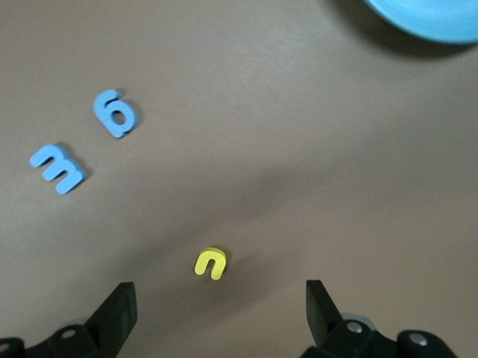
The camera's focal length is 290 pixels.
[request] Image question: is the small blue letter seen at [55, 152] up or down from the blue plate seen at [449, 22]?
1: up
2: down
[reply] 2: down
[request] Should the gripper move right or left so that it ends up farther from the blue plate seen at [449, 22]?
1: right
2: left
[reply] 2: left
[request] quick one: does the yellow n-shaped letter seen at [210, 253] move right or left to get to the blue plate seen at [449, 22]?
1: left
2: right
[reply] 2: right
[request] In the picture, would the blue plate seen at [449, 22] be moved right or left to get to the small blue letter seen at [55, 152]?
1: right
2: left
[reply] 2: left
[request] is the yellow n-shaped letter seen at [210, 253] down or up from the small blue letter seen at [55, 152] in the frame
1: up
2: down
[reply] 2: down
